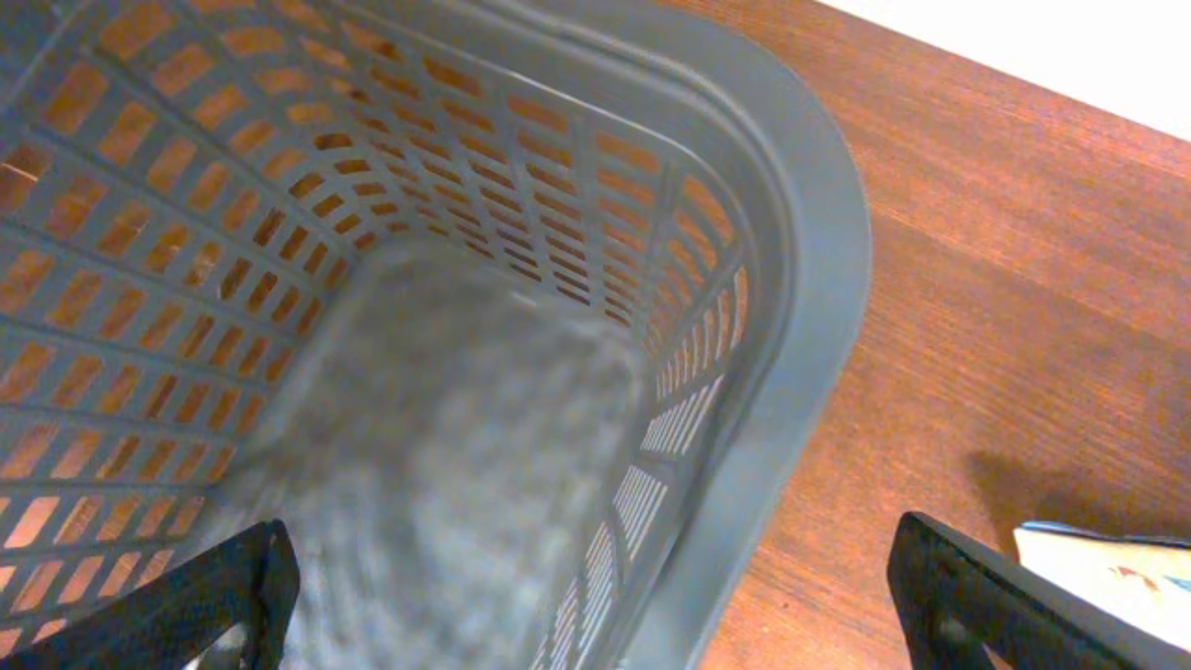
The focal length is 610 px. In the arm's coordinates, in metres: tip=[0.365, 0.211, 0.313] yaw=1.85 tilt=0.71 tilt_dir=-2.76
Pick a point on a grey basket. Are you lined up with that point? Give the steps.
Grey basket: pixel (250, 140)
Spot straight below the gripper: (637, 504)
Gap right in the picture ~ -0.193 m
Gap up in the picture ~ 0.181 m
Picture right, in the arm's axes = (cos(yaw), sin(yaw)) = (cos(1.85), sin(1.85)) = (-0.276, 0.961)
Picture up, in the arm's axes = (-sin(yaw), cos(yaw)) = (-0.961, -0.276)
Move = gap right * picture right + gap up * picture up = -0.193 * (-0.276, 0.961) + 0.181 * (-0.961, -0.276) = (-0.121, -0.235) m
Goal = tip + move = (0.365, 0.211) + (-0.121, -0.235) = (0.244, -0.024) m
Distance to move = sqrt((-0.121)**2 + (-0.235)**2) = 0.264 m
Lined up (within 0.02 m)? 0.264 >= 0.02, so no
